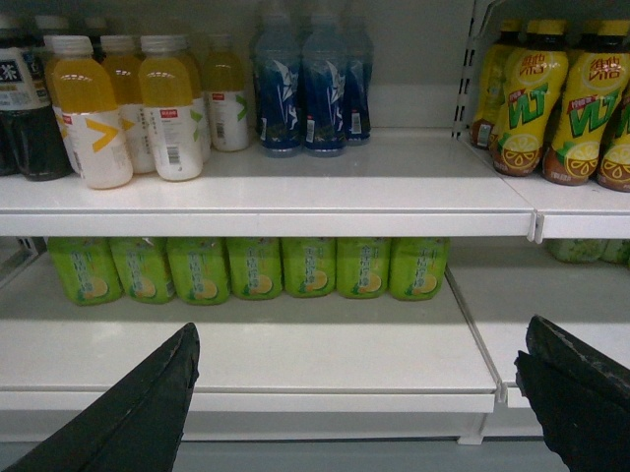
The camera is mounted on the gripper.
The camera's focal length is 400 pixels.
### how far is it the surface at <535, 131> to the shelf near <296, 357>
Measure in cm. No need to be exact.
50 cm

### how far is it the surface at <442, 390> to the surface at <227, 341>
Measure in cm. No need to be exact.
35 cm

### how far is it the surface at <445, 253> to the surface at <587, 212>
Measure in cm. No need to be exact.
25 cm

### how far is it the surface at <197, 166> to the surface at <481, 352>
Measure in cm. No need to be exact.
54 cm

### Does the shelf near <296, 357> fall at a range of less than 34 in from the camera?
yes

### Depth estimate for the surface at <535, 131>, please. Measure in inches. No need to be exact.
22 in

